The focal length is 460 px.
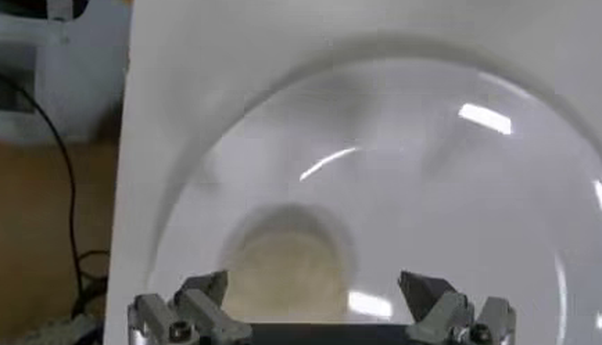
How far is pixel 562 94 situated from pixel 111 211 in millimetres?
928

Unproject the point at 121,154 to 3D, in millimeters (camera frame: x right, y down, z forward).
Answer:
(-121, -12, 302)

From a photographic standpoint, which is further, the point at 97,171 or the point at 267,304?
the point at 97,171

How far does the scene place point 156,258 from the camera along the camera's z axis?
0.915 ft

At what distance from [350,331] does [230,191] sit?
14.9 centimetres

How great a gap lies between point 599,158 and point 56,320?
110.7cm

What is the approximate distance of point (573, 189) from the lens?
0.30 meters

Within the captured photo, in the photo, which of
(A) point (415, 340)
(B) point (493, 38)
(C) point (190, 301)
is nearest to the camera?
(A) point (415, 340)

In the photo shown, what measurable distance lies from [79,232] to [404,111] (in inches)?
36.45

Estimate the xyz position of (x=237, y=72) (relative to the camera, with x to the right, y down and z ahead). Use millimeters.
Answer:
(-43, -67, 306)

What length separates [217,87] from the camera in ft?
1.00

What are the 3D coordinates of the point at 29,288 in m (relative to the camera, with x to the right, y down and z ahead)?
(-0.623, 0.267, 1.024)

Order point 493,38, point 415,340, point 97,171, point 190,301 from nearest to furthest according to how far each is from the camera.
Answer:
point 415,340, point 190,301, point 493,38, point 97,171

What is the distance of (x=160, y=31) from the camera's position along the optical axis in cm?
30.4

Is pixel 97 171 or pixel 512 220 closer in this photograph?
pixel 512 220

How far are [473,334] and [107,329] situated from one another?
0.797ft

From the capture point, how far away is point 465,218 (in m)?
0.31

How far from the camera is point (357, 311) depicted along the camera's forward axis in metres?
0.30

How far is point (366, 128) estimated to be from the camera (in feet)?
0.98

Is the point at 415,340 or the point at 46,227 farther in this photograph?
the point at 46,227

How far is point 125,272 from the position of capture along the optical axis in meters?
0.30

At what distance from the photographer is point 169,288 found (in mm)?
283

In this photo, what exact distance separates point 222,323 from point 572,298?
265 millimetres
